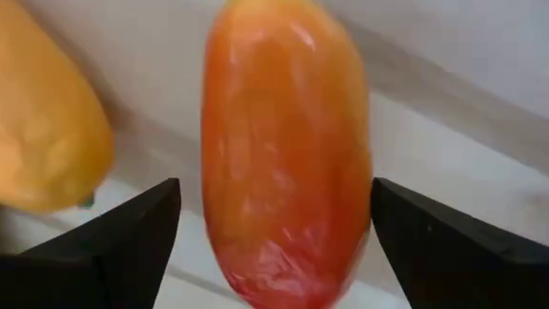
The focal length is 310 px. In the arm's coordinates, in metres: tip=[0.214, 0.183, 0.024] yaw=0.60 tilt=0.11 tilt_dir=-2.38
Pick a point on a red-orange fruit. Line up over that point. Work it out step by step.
Red-orange fruit: pixel (287, 137)
Going straight down, the gripper lands at: (277, 192)
Error right in the picture ≈ 0.002 m
Error up in the picture ≈ 0.025 m
Picture right, in the arm's axes = (cos(yaw), sin(yaw)) = (cos(0.60), sin(0.60)) = (0.825, 0.565)
Picture up, in the arm's axes = (-sin(yaw), cos(yaw)) = (-0.565, 0.825)
Move = error right × picture right + error up × picture up = 0.002 × (0.825, 0.565) + 0.025 × (-0.565, 0.825) = (-0.012, 0.022) m
Goal = tip + move = (0.214, 0.183) + (-0.012, 0.022) = (0.202, 0.205) m
Distance to move = √((-0.012)² + 0.022²) = 0.025 m
Lined up before moving (within 0.02 m)? 0.025 ≥ 0.02, so no
